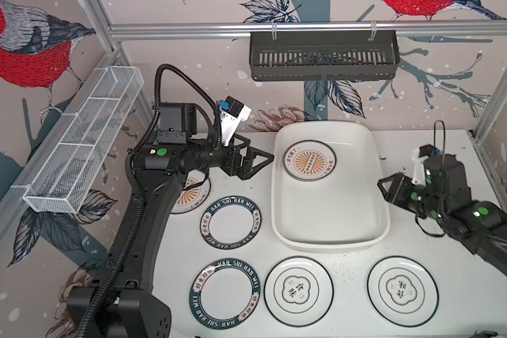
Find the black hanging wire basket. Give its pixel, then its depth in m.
(275, 56), 0.956 m
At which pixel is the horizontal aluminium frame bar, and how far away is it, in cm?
(121, 31), 93.5 cm
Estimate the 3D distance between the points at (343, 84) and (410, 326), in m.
0.744
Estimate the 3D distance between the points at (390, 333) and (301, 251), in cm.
29.8
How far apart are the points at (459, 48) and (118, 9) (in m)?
0.993
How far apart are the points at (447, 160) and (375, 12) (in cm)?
53.8
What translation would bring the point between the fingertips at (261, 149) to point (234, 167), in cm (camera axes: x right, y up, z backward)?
-4.1, -4.0, 8.9
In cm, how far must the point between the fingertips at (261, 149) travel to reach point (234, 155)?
11.1
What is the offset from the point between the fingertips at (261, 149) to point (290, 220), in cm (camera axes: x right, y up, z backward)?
5.7, -20.1, -24.4
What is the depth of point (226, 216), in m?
1.014
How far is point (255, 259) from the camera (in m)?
0.924
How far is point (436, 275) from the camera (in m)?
0.894
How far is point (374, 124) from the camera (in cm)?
123.9
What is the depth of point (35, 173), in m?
0.666
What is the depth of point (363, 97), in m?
1.167
